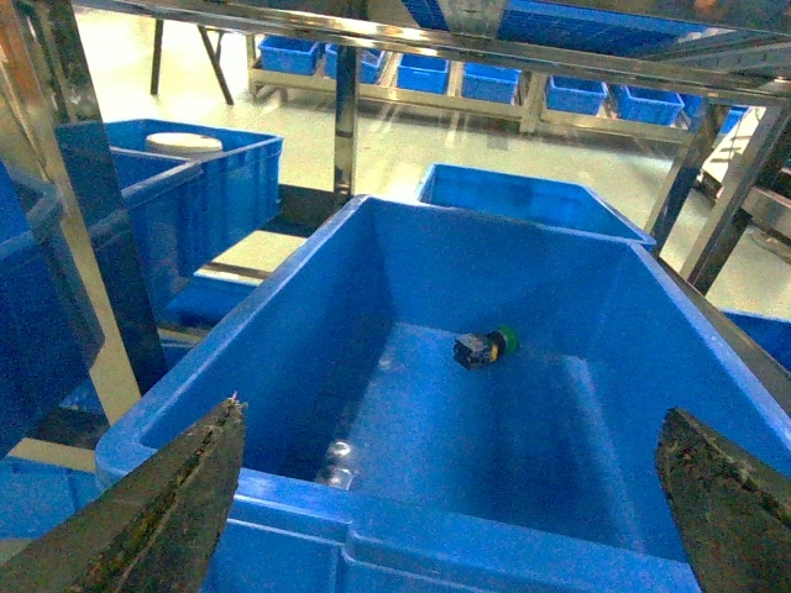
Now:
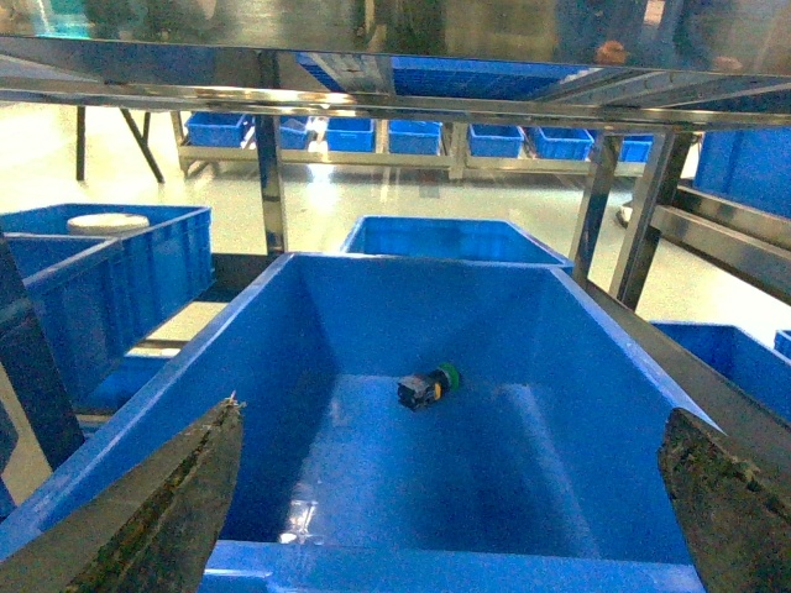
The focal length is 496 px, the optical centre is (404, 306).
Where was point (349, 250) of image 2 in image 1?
[420, 198]
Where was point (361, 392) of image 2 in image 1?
[417, 342]
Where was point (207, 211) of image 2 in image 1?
[278, 141]
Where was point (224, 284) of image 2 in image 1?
[288, 217]
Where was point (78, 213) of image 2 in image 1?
[156, 129]
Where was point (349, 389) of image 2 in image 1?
[406, 338]
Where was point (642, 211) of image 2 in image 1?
[734, 192]
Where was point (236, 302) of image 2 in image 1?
[310, 242]
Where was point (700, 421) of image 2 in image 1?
on the gripper
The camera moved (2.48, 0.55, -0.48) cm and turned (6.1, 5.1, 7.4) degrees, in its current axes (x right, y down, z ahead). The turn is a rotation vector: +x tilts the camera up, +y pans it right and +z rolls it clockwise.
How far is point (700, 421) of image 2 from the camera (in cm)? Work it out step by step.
Same point in image 1: it moves with the camera, so can't triangulate
Estimated depth: about 9.4 cm
